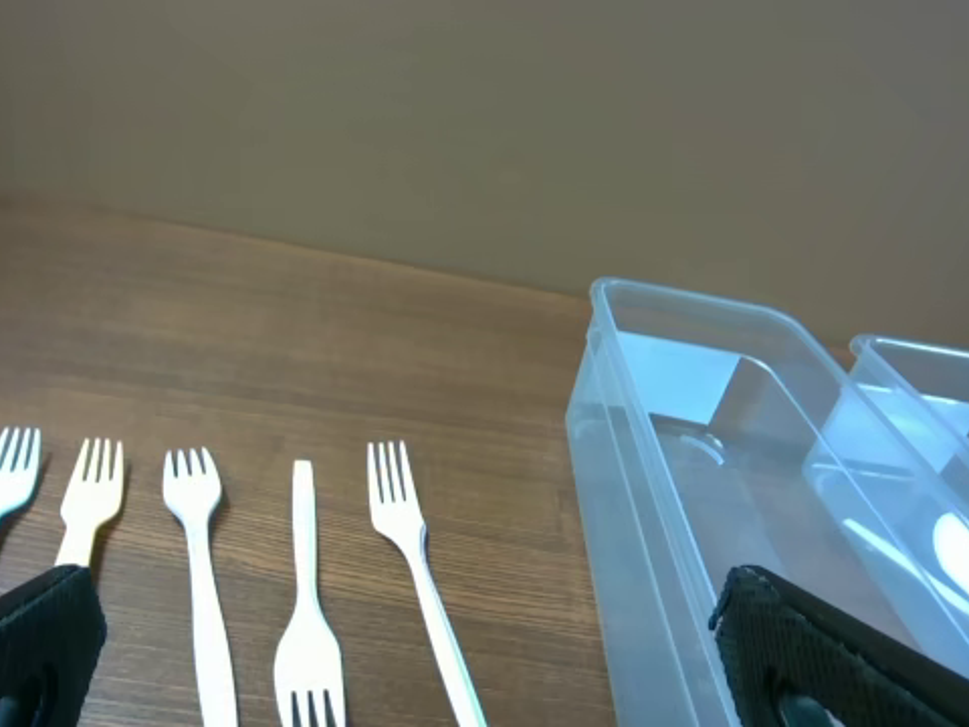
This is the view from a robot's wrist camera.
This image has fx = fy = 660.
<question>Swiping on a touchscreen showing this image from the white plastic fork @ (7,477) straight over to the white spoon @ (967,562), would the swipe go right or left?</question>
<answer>right</answer>
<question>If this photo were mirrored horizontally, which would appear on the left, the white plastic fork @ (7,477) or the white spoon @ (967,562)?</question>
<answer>the white spoon</answer>
